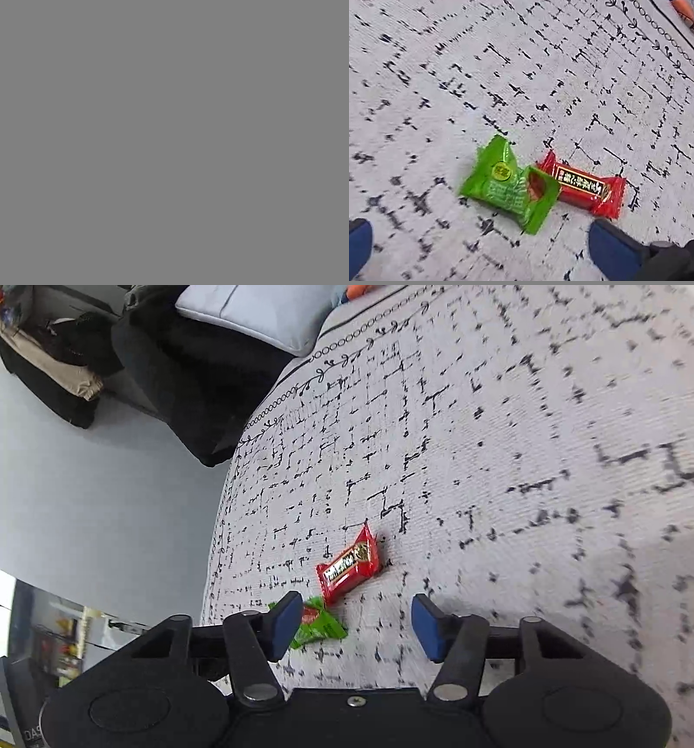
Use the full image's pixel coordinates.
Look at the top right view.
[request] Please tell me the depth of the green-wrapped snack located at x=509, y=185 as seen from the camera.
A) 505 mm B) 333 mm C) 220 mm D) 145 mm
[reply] C) 220 mm
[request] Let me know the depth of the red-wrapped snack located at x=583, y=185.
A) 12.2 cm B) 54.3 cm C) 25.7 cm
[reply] C) 25.7 cm
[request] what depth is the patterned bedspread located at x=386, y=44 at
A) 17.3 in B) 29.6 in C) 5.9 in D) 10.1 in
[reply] D) 10.1 in
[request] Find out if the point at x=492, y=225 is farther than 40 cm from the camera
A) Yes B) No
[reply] B) No
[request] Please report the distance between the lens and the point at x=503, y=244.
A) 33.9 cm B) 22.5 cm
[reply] B) 22.5 cm
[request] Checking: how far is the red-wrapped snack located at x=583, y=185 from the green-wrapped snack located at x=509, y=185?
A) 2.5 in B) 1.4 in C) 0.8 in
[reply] A) 2.5 in
